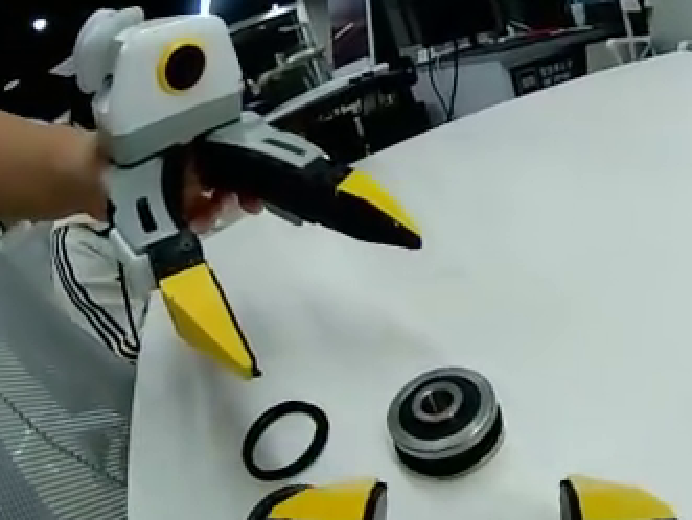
Prompt: Which object lies further away from the lens, the wheel near <444, 420> or the spot at <379, 491>? Format: JSON
Response: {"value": "wheel near <444, 420>"}

Prompt: Find the distance between the spot at <548, 251> and the camera. [millimetres] Format: JSON
Response: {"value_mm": 243}

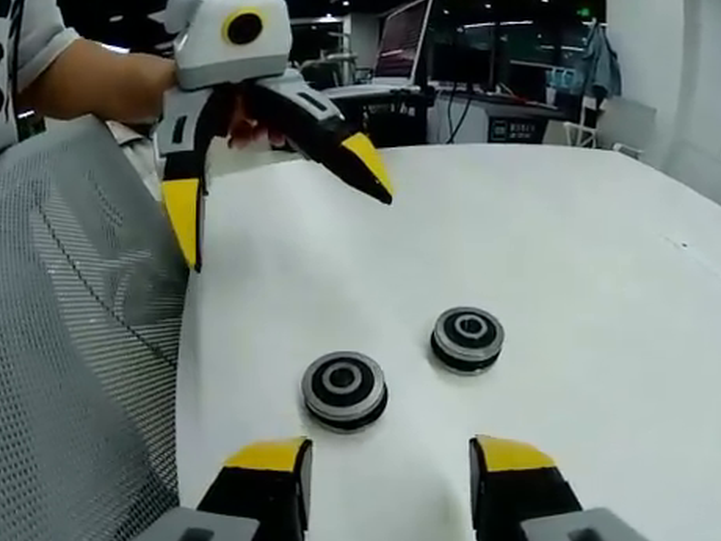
Prompt: Which object lies further away from the lens, the spot at <207, 370> or the monitor near <405, 41>? Format: JSON
Response: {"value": "monitor near <405, 41>"}

Prompt: Find the distance between the spot at <204, 381> and the camera. [millimetres] Format: JSON
Response: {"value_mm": 179}

